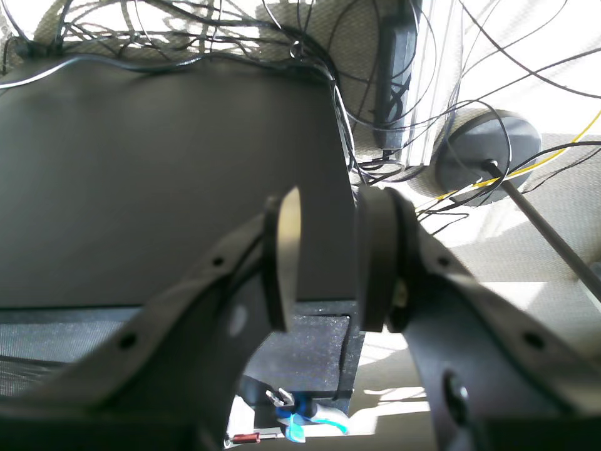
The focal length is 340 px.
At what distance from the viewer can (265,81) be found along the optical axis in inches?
20.65

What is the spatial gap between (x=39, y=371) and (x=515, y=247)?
987 mm

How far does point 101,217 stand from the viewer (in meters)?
0.286

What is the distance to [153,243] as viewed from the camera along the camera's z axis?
0.867ft

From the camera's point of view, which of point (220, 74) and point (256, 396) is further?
point (220, 74)

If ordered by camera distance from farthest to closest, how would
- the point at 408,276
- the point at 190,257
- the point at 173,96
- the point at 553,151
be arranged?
1. the point at 553,151
2. the point at 173,96
3. the point at 190,257
4. the point at 408,276

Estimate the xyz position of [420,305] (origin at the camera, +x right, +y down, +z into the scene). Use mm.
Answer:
(31, 21, 86)

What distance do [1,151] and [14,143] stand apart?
0.056 feet

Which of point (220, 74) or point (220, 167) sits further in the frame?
point (220, 74)

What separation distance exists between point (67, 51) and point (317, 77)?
41.2 centimetres

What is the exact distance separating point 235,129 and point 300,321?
0.817 ft

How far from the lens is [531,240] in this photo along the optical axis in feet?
2.804

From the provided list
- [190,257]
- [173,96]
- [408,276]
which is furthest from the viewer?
[173,96]

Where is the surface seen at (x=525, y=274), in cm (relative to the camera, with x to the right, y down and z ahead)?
(66.5, 14.3, 93.5)

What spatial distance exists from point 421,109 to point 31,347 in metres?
0.600

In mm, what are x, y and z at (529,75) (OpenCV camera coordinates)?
(433, -284, 600)

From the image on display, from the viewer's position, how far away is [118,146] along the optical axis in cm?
36.9

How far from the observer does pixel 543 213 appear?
0.812 meters

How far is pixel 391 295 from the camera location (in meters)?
0.091

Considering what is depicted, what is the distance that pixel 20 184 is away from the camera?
0.320 metres

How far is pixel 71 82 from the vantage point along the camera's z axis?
0.503 meters

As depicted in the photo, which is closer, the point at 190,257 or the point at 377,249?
the point at 377,249

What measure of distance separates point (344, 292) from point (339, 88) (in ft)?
1.533
